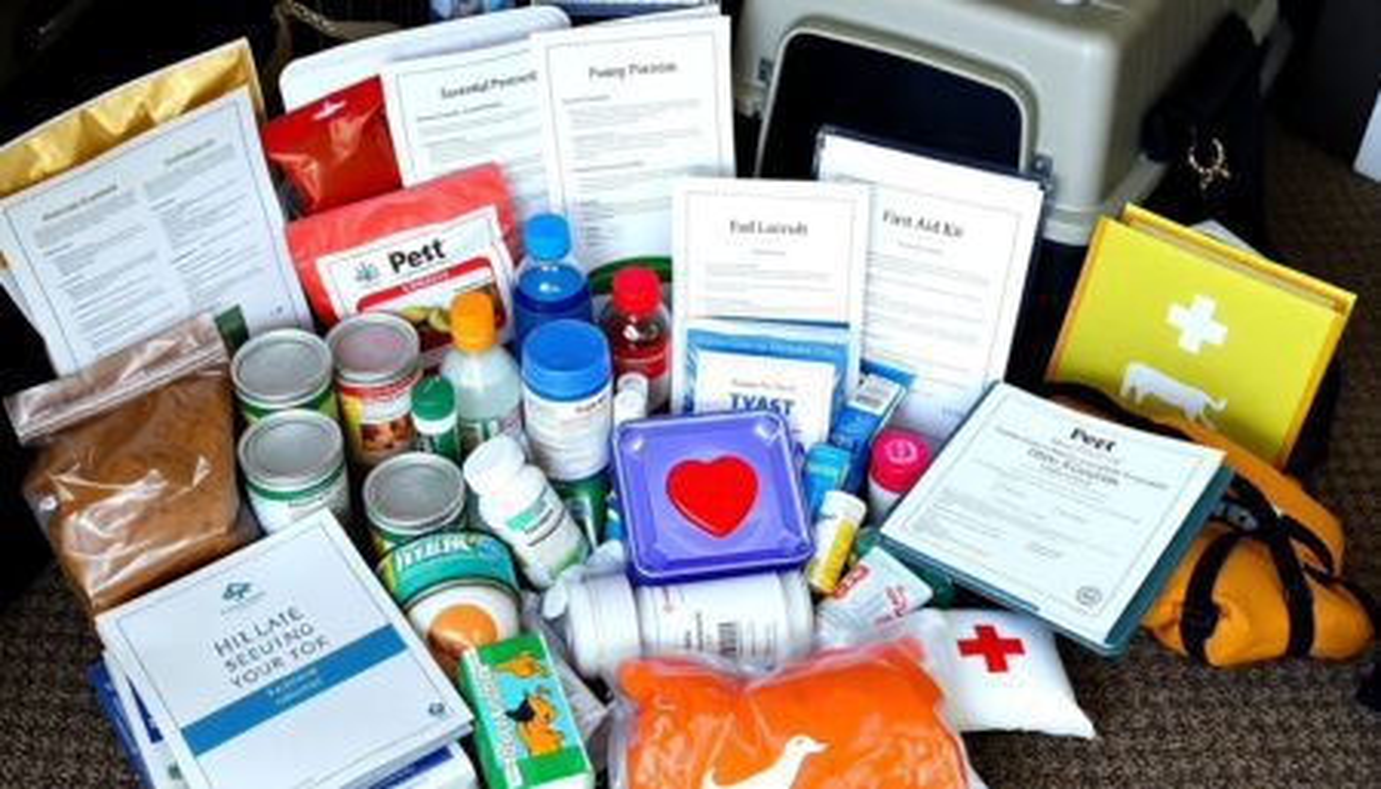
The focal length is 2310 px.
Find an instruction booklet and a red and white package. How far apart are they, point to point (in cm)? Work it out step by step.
Instruction booklet: pixel (1060, 514), depth ≈ 186.8 cm
Red and white package: pixel (412, 253), depth ≈ 191.8 cm
Gap across the image ≈ 57.1 cm
Depth gap = 191.8 − 186.8 = 5.0 cm
Distance = √(gap across the image² + depth gap²) = √(57.1² + 5.0²) = 57.3 cm
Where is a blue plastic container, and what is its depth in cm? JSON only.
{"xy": [569, 397], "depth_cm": 183.4}
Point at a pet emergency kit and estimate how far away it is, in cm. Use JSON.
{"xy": [710, 495], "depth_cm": 186.7}
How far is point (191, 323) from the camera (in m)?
1.88
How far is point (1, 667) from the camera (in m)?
1.89
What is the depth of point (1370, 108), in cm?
238.1
